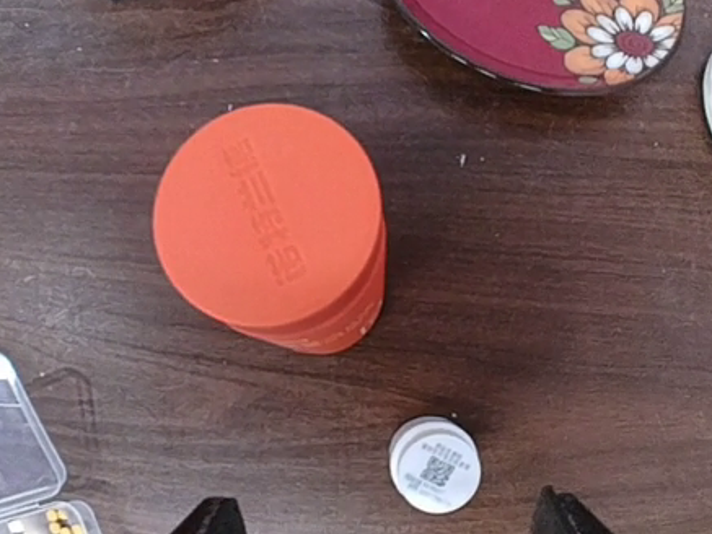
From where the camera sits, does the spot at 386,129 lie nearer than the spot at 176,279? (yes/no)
no
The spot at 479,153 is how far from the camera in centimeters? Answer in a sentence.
From the viewpoint of this photo, the spot at 479,153 is 23.0 cm away.
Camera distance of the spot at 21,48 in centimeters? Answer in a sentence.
The camera is separated from the spot at 21,48 by 25.5 cm.
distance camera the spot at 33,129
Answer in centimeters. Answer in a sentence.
The spot at 33,129 lies at roughly 24.4 cm from the camera.
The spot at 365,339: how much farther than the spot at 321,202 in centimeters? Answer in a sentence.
From the camera, the spot at 365,339 is more distant than the spot at 321,202 by 10.0 cm.
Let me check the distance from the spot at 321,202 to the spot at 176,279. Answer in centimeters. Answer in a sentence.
The spot at 176,279 lies at a distance from the spot at 321,202 of about 3.5 cm.
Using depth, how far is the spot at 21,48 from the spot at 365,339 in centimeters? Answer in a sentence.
The segment joining the spot at 21,48 and the spot at 365,339 has a length of 24.6 cm.
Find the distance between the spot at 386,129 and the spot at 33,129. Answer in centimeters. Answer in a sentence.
The vector from the spot at 386,129 to the spot at 33,129 has a length of 17.9 cm.
